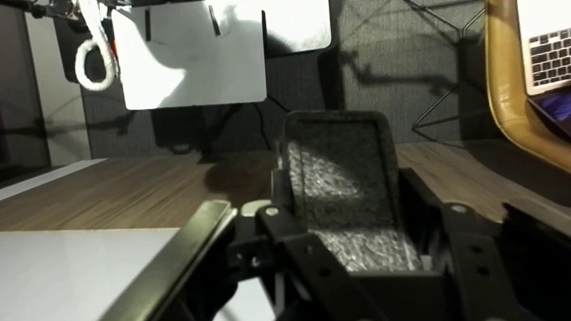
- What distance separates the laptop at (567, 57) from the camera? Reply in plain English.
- The camera sees the laptop at (567, 57) at a depth of 0.770m.
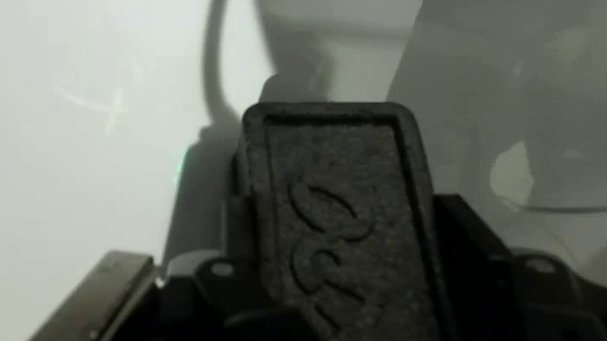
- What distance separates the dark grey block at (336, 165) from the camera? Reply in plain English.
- The camera sees the dark grey block at (336, 165) at a depth of 0.170m.
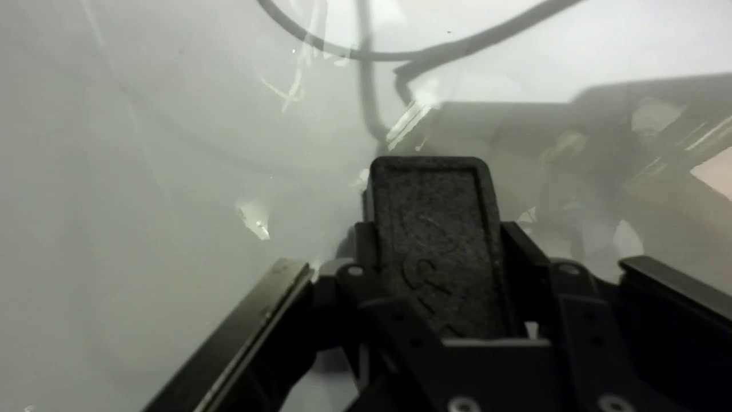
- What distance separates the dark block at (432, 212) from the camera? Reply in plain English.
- The camera sees the dark block at (432, 212) at a depth of 0.162m.
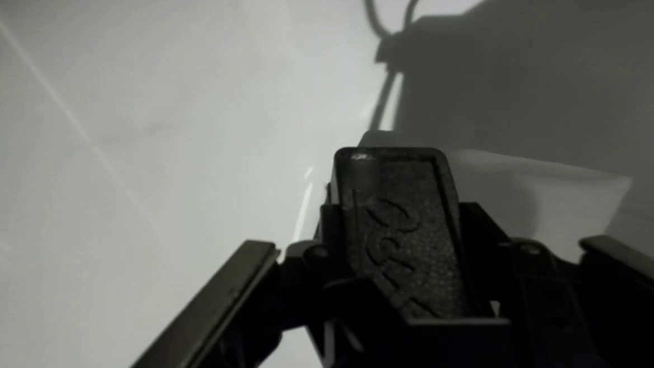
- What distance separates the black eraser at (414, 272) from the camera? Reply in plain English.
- The camera sees the black eraser at (414, 272) at a depth of 0.142m.
